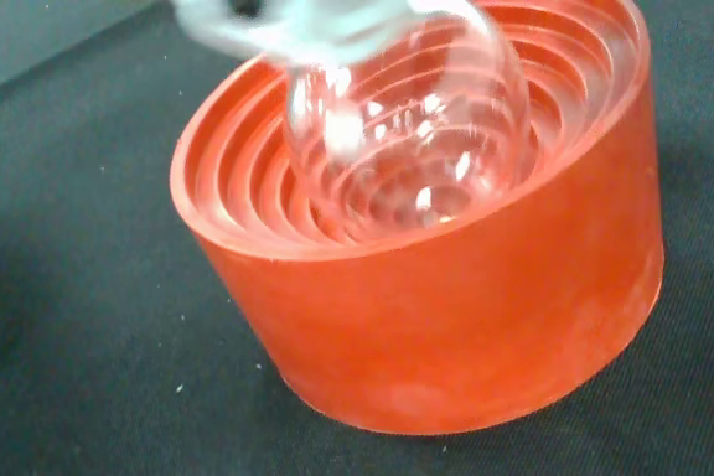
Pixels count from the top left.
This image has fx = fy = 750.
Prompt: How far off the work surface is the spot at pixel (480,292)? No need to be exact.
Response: Its height is 35 millimeters.

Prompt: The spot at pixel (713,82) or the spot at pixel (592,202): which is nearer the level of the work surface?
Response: It's the spot at pixel (713,82).

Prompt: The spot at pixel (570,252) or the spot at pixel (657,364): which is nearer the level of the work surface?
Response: It's the spot at pixel (657,364).

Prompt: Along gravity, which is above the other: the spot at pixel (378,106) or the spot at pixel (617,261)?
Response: The spot at pixel (378,106) is higher.

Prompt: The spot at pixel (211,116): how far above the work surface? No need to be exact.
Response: Its height is 47 millimeters.

